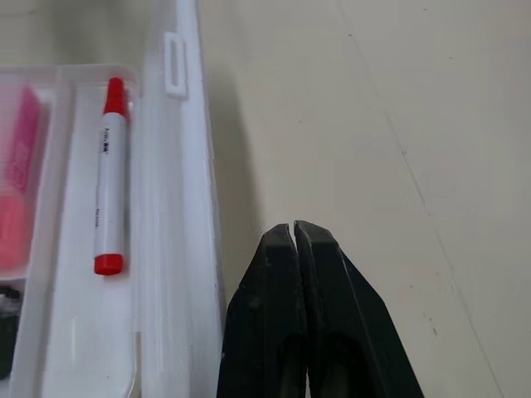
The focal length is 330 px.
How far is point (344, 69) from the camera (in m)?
0.242
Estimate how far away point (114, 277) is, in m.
0.158
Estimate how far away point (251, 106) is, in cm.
21.7
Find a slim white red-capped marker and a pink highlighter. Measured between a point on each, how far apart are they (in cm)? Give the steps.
Slim white red-capped marker: pixel (109, 263), depth ≈ 15.5 cm
Pink highlighter: pixel (19, 103), depth ≈ 18.3 cm
Gap in the image plane ≈ 10.7 cm
Depth gap = 18.3 - 15.5 = 2.8 cm
Distance = √(gap in the image plane² + depth gap²) = √(10.7² + 2.8²) = 11.1 cm
